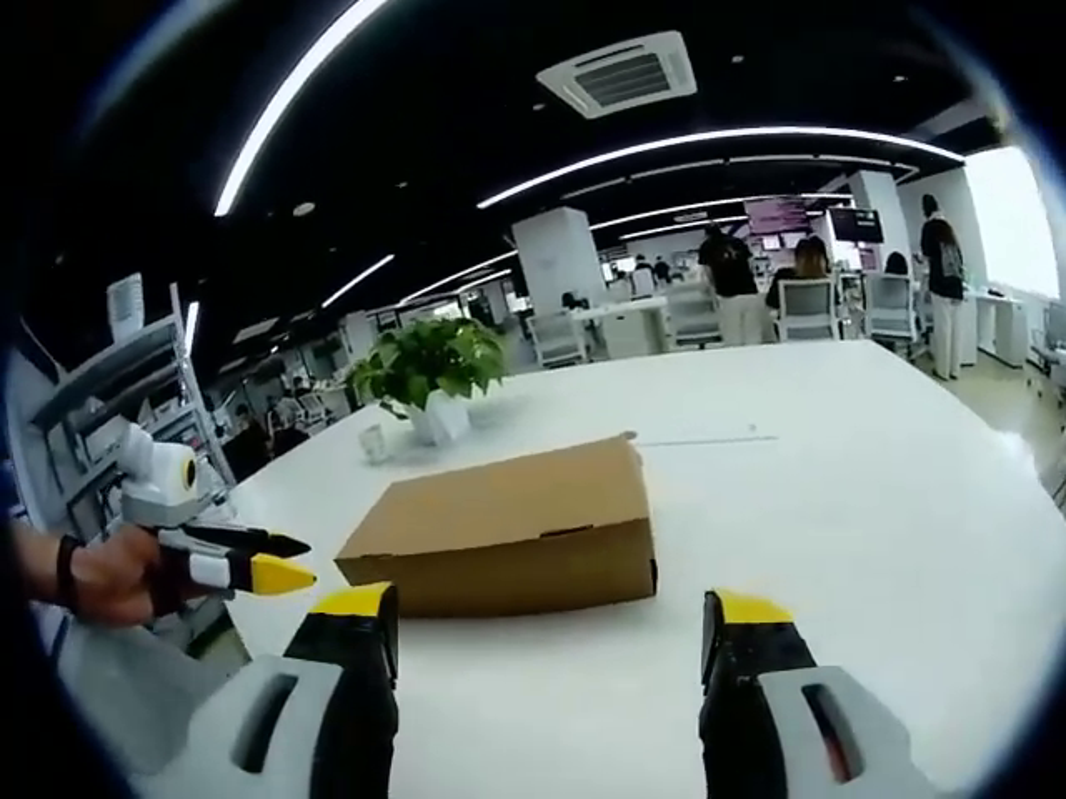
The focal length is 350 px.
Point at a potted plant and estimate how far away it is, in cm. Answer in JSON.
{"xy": [423, 367], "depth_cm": 71.0}
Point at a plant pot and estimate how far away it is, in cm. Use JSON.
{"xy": [442, 423], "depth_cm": 80.2}
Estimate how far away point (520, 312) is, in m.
5.607
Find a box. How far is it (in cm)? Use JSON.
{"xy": [535, 533], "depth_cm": 25.7}
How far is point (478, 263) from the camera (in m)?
5.391
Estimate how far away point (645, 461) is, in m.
0.489
